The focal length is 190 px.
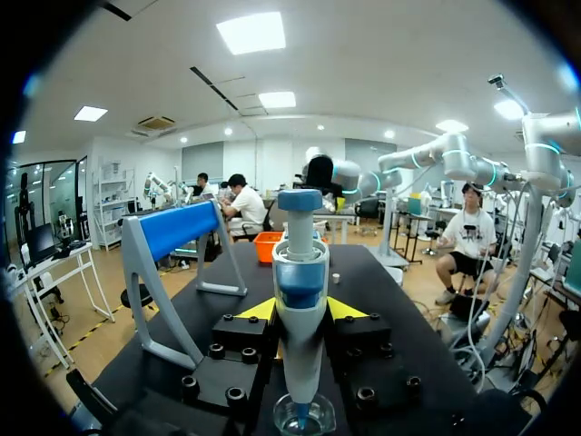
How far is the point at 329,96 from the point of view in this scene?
277.0 centimetres

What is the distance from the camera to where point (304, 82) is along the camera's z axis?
2.265m

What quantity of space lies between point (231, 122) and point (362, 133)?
339.7 cm

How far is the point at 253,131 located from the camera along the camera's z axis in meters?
4.546

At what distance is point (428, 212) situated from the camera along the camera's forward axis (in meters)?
3.747

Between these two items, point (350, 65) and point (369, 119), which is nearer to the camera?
point (350, 65)

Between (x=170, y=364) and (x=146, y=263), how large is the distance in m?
0.213

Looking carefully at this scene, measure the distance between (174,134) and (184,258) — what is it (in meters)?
3.207

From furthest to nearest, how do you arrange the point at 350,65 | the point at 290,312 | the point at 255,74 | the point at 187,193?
1. the point at 187,193
2. the point at 255,74
3. the point at 350,65
4. the point at 290,312

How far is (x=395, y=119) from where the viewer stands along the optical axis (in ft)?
11.177

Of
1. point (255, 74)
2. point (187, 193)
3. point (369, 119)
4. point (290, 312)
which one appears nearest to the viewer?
point (290, 312)

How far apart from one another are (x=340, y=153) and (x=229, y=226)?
13.723ft

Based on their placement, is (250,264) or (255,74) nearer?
(250,264)

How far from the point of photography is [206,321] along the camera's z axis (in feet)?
1.259

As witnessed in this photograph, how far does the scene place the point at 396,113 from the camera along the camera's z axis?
3.064 meters

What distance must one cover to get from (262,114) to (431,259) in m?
4.316

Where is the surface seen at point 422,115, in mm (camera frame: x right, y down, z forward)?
(2495, -2275, 2851)

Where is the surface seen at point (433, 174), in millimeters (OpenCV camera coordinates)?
(4586, -1809, 5304)

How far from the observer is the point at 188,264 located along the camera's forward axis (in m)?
2.352

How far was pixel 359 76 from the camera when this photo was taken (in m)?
1.980

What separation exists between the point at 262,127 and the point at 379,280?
471.4 centimetres

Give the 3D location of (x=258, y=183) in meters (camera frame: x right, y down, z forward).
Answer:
(-1.231, -1.284, 5.511)
